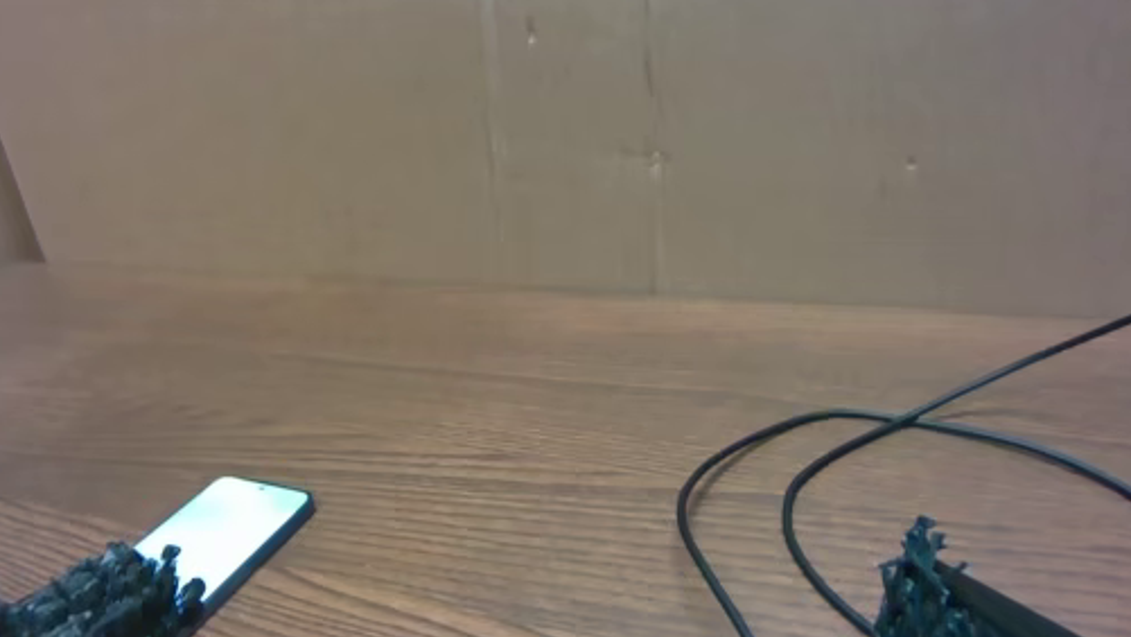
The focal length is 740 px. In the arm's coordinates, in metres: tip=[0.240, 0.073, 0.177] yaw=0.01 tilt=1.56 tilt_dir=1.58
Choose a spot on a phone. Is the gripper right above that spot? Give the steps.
Phone: at (240, 518)
Where the gripper would land: below the image
Offset right in the image ≈ -0.187 m
Offset up in the image ≈ 0.255 m
Image right, in the arm's axes = (cos(yaw), sin(yaw)) = (cos(0.01), sin(0.01)) = (1.000, 0.010)
Image up, in the arm's axes = (-sin(yaw), cos(yaw)) = (-0.010, 1.000)
Move = offset right × image right + offset up × image up = -0.187 × (1.000, 0.010) + 0.255 × (-0.010, 1.000) = (-0.190, 0.253) m
Goal = tip + move = (0.240, 0.073) + (-0.190, 0.253) = (0.050, 0.326) m
Length of the move = √((-0.190)² + 0.253²) = 0.316 m
Lined up (within 0.02 m)? 0.316 ≥ 0.02, so no
